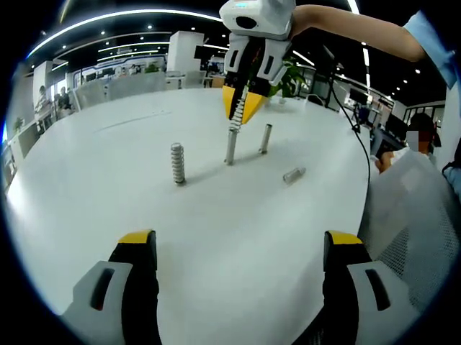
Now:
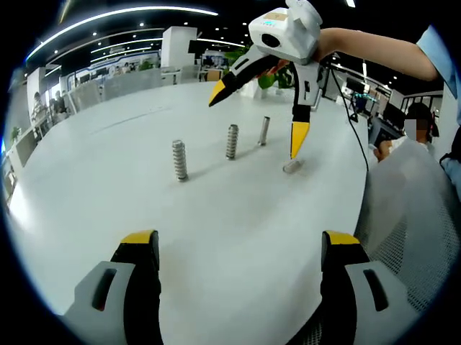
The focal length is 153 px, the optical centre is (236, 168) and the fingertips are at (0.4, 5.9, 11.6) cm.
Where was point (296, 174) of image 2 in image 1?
[296, 183]
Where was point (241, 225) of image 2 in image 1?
[239, 231]
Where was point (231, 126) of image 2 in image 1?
[230, 131]
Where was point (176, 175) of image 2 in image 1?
[174, 179]
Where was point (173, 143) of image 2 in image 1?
[172, 146]
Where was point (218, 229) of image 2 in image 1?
[215, 234]
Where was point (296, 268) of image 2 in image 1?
[297, 271]
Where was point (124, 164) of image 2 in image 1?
[122, 164]
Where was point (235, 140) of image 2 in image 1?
[234, 145]
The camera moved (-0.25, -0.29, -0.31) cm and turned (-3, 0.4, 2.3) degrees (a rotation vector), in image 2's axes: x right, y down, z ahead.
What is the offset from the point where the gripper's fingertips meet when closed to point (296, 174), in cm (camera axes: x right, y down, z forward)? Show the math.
In image 1: (296, 183)
Lens distortion: small
Corrected for the turn = (296, 183) rotated by (3, -0.4, -2.3) degrees = (295, 173)
Disparity in x = 295 - 296 = -1 px, too small to triangulate
Estimated depth ≈ 24.3 cm
Right of the camera ≈ 10.1 cm
Down from the camera ≈ 1.1 cm
From the fingertips = (right, down, depth) - fingertips = (10.1, 1.1, 24.3) - (0.4, 5.9, 11.6) = (9.7, -4.8, 12.7) cm
Between the fingers? no
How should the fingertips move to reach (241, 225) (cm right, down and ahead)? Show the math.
In image 1: (239, 231)
Lens distortion: small
Corrected for the turn = (239, 231) rotated by (3, -0.4, -2.3) degrees = (240, 222)
Disparity in y = 222 - 225 = -3 px, too small to triangulate
Estimated depth ≈ 16.1 cm
Right of the camera ≈ 0.6 cm
Down from the camera ≈ 6.3 cm
From the fingertips = (right, down, depth) - fingertips = (0.6, 6.3, 16.1) - (0.4, 5.9, 11.6) = (0.2, 0.4, 4.5) cm
Between the fingers? no
